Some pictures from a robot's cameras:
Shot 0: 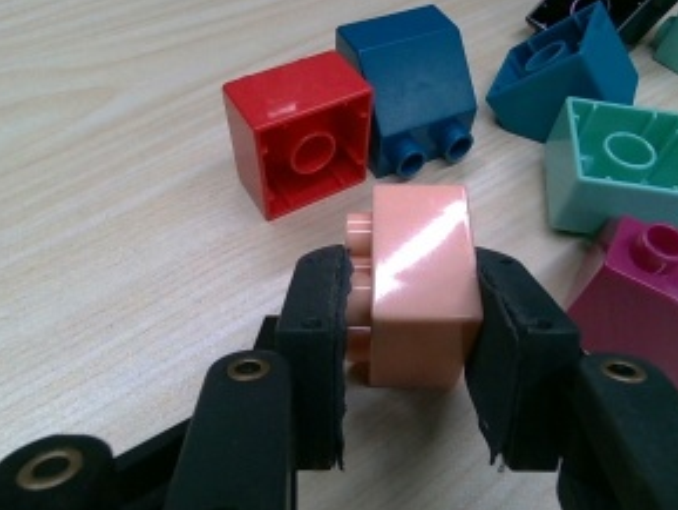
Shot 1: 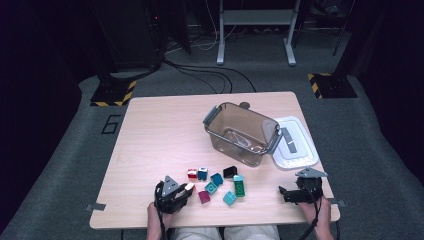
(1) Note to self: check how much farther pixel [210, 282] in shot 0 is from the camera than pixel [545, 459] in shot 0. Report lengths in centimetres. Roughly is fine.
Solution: 6 cm
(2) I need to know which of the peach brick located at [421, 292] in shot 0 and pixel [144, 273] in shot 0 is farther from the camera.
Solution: Pixel [144, 273] in shot 0
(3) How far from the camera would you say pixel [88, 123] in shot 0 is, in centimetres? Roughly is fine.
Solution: 16 cm
